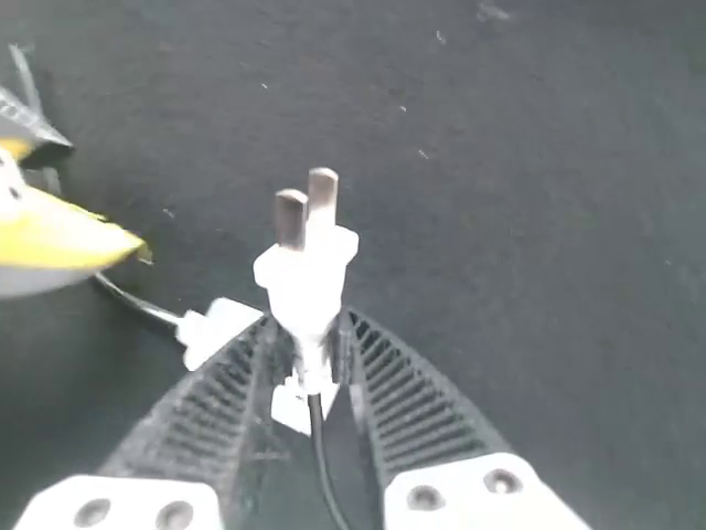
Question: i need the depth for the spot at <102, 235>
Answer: roughly 5.7 inches

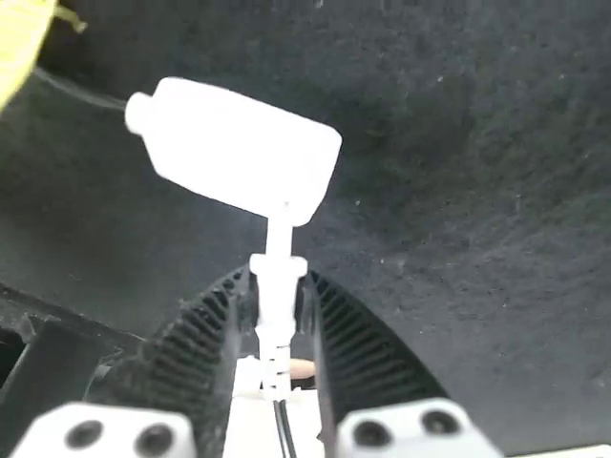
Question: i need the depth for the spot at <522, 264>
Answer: roughly 6.5 inches

